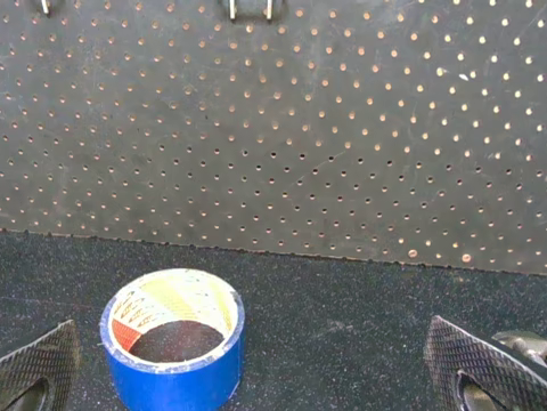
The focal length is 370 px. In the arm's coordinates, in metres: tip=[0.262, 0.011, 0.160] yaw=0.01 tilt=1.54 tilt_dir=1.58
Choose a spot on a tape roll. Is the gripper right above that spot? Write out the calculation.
Tape roll: at (171, 341)
Going straight down, the gripper lands: below the picture
Gap right in the picture ≈ -0.058 m
Gap up in the picture ≈ 0.122 m
Picture right, in the arm's axes = (cos(yaw), sin(yaw)) = (cos(0.01), sin(0.01)) = (1.000, 0.010)
Picture up, in the arm's axes = (-sin(yaw), cos(yaw)) = (-0.010, 1.000)
Move = gap right · picture right + gap up · picture up = -0.058 · (1.000, 0.010) + 0.122 · (-0.010, 1.000) = (-0.059, 0.121) m
Goal = tip + move = (0.262, 0.011) + (-0.059, 0.121) = (0.203, 0.132) m
Distance to move = √((-0.059)² + 0.121²) = 0.135 m
Lined up (within 0.02 m)? 0.135 ≥ 0.02, so no
